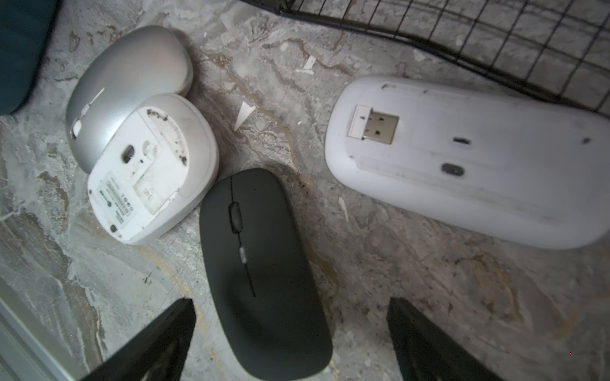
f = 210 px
If a robot used the silver mouse seen at 143,68's position as its estimate of where the black mouse seen at 265,298 is, which way would that estimate be off in the image, left or right?
Answer: left
Which direction, left or right, would the black mouse seen at 265,298 need to go to end up on the other side of the silver mouse seen at 143,68 as seen by the camera?
Answer: left
